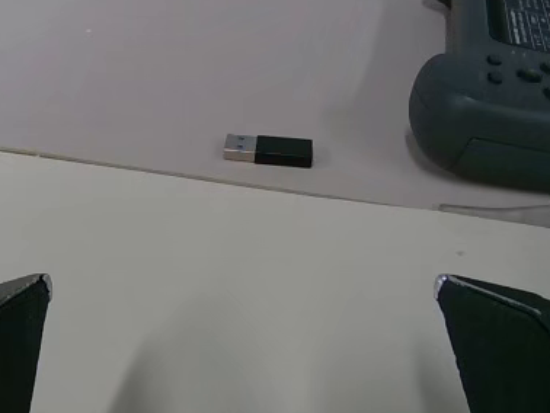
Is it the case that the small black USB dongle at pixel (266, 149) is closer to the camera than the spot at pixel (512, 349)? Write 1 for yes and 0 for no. 0
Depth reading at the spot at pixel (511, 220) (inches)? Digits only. 8.0
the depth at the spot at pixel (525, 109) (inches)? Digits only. 7.7
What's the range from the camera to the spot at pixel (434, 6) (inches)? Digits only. 14.6
